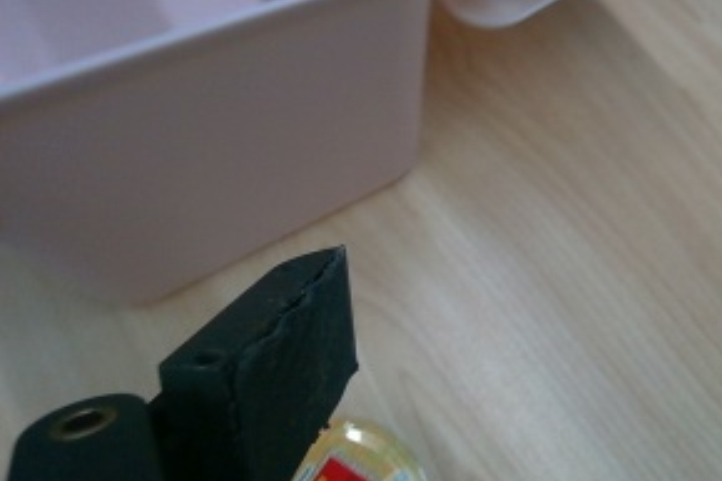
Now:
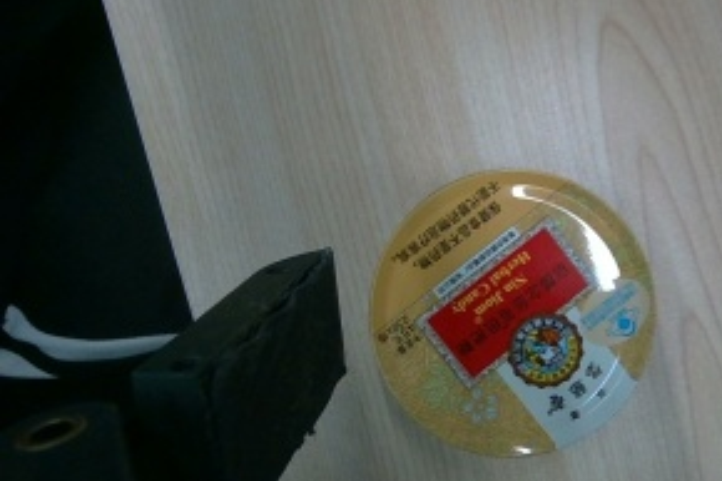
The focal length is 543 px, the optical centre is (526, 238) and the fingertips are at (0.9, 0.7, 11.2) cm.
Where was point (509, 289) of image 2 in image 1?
out of view
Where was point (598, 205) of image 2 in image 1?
[366, 424]
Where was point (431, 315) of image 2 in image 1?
out of view
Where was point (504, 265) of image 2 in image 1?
out of view
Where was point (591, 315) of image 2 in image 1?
out of view
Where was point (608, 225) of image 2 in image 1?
[376, 436]
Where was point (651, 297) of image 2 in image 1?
[418, 475]
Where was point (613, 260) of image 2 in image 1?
[386, 458]
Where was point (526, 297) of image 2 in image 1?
out of view
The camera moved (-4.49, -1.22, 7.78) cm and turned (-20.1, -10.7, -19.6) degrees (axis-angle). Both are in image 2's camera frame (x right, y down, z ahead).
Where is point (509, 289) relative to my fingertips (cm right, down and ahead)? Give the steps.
Match in image 1: out of view, so can't triangulate
Depth by eye ≈ 12.9 cm
Right of the camera = (x − centre x) × depth / focal length = (509 − 526) × 12.9 / 543 = -0.4 cm
Down from the camera = (y − centre y) × depth / focal length = (289 − 238) × 12.9 / 543 = 1.2 cm
Offset = (right, down, depth) − fingertips = (-0.4, 1.2, 12.9) − (0.9, 0.7, 11.2) = (-1.3, 0.5, 1.7) cm
Between the fingers? maybe
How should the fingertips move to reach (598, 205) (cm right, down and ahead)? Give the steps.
Match in image 1: (366, 424)
Lens distortion: small
Corrected for the turn = (366, 424) rotated by (20.1, 10.7, 19.6) degrees = (457, 184)
Shift in x = 457 − 598 = -141 px
Pixels from centre = 457 − 526 = -69 px
Depth = (focal length × move right − pixels from centre × move ahead) / shift = (543 × (-4.49) − (-69) × 7.78) / (-141) = (-2438.07 − (-536.82)) / (-141) = -1901.25 / (-141) = 13.5 cm
Right of the camera = (x − centre x) × depth / focal length = (598 − 526) × 13.5 / 543 = 1.8 cm
Down from the camera = (y − centre y) × depth / focal length = (205 − 238) × 13.5 / 543 = -0.8 cm
Offset = (right, down, depth) − fingertips = (1.8, -0.8, 13.5) − (0.9, 0.7, 11.2) = (0.9, -1.5, 2.3) cm
Between the fingers? no
